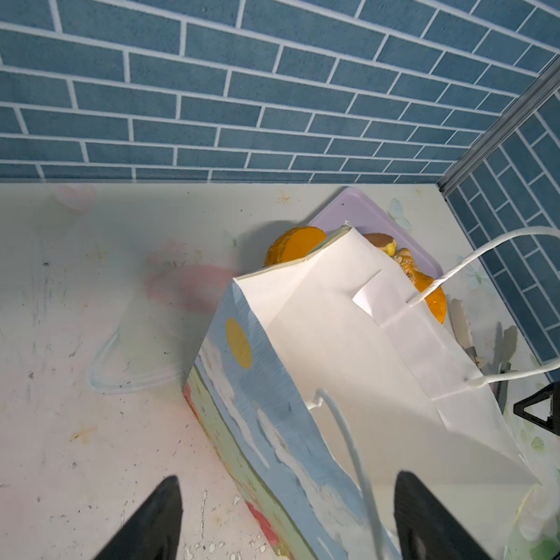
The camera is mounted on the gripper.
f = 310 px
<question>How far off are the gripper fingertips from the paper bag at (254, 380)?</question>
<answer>108 mm</answer>
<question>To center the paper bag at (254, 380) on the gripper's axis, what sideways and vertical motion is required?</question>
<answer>left by 20 mm and down by 42 mm</answer>
